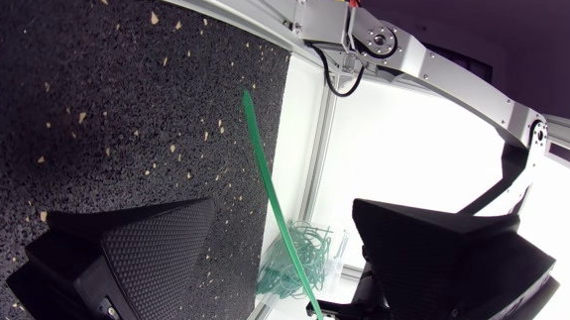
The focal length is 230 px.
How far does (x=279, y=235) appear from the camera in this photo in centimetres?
56.1

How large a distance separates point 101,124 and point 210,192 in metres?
0.134

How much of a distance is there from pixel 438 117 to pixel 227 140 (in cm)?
63.9

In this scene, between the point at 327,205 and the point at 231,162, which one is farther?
the point at 327,205

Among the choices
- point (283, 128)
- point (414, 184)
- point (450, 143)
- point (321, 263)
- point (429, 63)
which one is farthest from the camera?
point (414, 184)

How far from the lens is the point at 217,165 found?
0.703 feet

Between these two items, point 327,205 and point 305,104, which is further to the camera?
point 327,205

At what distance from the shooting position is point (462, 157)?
0.562 meters

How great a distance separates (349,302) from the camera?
68.5 cm

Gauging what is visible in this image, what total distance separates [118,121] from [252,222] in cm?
26.7

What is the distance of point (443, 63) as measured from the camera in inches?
7.99

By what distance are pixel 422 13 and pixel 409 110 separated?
2359 millimetres

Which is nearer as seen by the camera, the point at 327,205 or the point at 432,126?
the point at 432,126

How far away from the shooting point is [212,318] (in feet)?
0.914

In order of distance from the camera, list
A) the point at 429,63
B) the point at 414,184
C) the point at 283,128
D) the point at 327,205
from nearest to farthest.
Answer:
the point at 429,63 → the point at 283,128 → the point at 414,184 → the point at 327,205

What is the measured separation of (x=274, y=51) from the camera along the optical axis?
253mm

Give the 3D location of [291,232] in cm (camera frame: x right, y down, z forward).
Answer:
(1.8, 19.2, 57.7)

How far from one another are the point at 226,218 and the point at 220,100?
140 mm

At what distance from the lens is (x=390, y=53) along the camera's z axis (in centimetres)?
21.6

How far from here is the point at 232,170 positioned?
0.798 ft

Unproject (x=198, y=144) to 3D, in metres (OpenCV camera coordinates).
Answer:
(-0.072, -0.013, 0.178)

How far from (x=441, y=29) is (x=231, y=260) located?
3.086 metres

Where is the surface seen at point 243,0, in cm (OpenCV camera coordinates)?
(-3.1, -11.7, 13.4)
